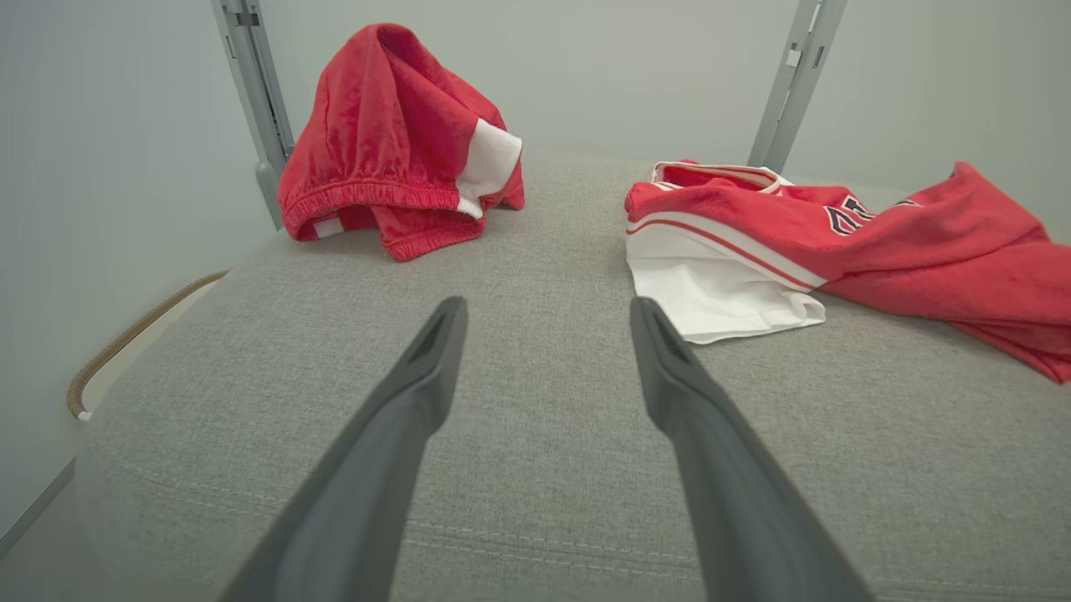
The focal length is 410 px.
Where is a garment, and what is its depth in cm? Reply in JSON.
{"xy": [403, 165], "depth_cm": 28.7}
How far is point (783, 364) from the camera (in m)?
0.245
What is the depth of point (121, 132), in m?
0.497
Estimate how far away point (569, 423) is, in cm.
21.8
